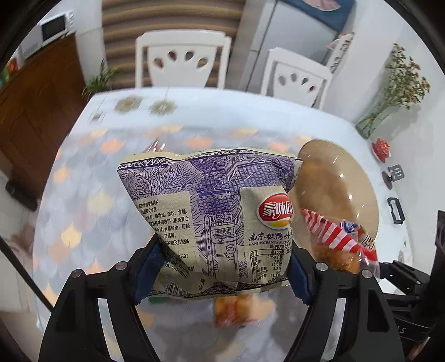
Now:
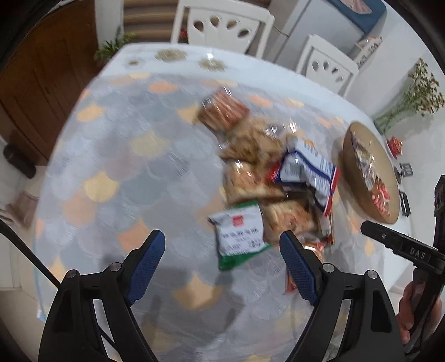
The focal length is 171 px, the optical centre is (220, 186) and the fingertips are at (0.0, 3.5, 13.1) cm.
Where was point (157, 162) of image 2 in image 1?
[104, 216]
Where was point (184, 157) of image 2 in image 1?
[123, 210]
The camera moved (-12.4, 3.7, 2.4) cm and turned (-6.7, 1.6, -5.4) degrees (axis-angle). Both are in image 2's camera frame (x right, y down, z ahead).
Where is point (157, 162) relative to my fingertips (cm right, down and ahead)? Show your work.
Match in image 1: (104, 216)
Lens distortion: too large to triangulate
Depth: about 21.6 cm
Right of the camera: about -8.5 cm
Down from the camera: about -3.3 cm
From the fingertips = (right, down, depth) - fingertips = (-8.5, -3.3, 21.6) - (0.0, 3.5, 13.1) = (-8.5, -6.8, 8.5) cm
Between the fingers? no
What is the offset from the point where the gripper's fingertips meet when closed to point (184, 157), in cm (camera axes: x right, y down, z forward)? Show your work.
Match in image 1: (123, 210)
Lens distortion: too large to triangulate
Depth: about 22.9 cm
Right of the camera: about -4.9 cm
Down from the camera: about -4.1 cm
From the fingertips = (right, down, depth) - fingertips = (-4.9, -4.1, 22.9) - (0.0, 3.5, 13.1) = (-4.9, -7.6, 9.8) cm
Between the fingers? no
